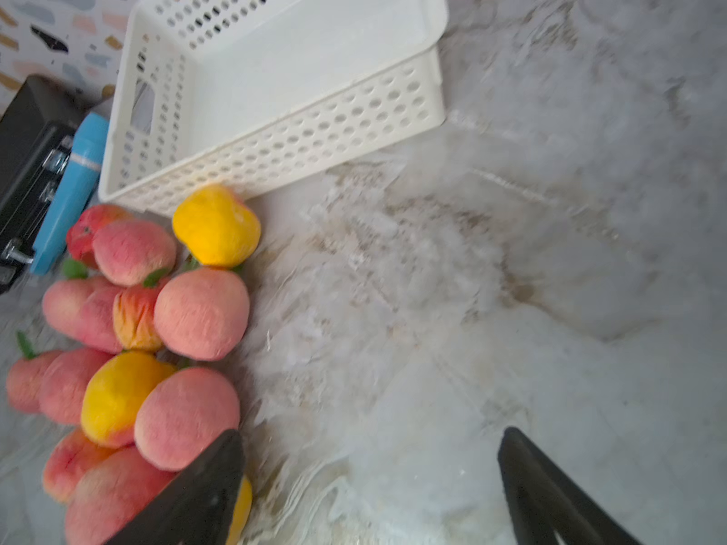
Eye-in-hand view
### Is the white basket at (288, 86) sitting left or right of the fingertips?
Left

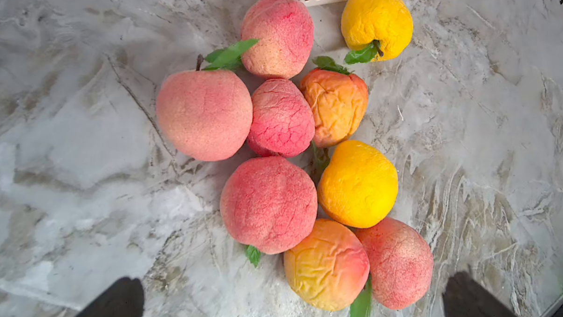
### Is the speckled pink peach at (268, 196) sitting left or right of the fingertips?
Left

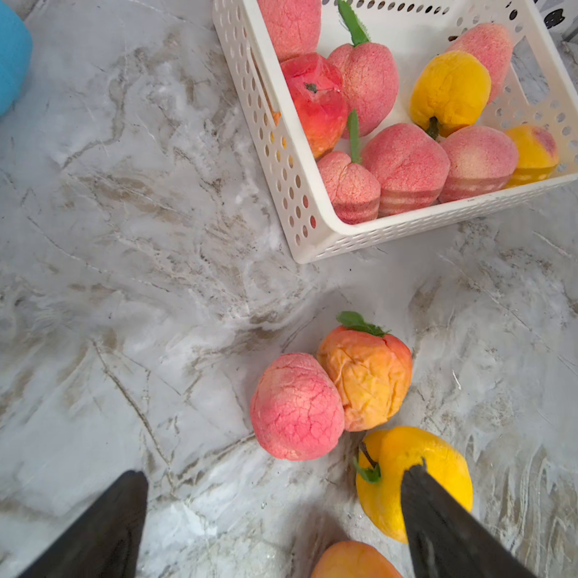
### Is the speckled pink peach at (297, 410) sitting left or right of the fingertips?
Right

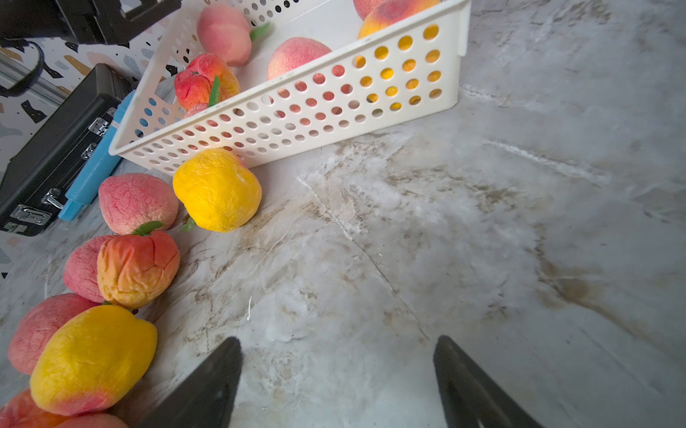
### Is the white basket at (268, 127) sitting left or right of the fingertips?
Left

